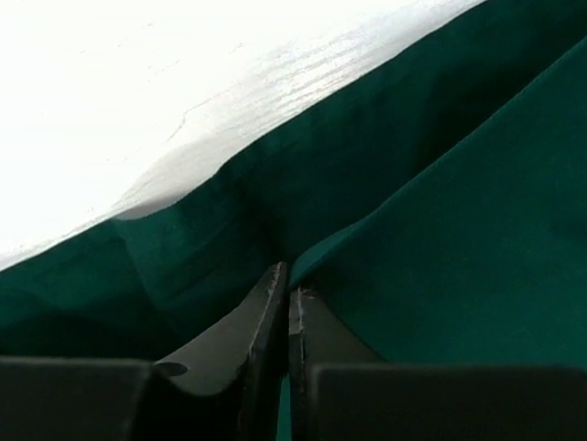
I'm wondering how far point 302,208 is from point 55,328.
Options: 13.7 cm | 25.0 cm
13.7 cm
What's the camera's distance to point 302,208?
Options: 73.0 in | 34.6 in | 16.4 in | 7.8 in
7.8 in
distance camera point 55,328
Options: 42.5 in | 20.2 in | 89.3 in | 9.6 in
9.6 in
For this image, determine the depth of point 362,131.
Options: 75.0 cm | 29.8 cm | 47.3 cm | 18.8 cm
18.8 cm
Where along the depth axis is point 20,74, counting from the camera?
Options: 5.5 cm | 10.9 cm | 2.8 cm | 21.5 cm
21.5 cm
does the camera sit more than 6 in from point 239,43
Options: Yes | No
Yes
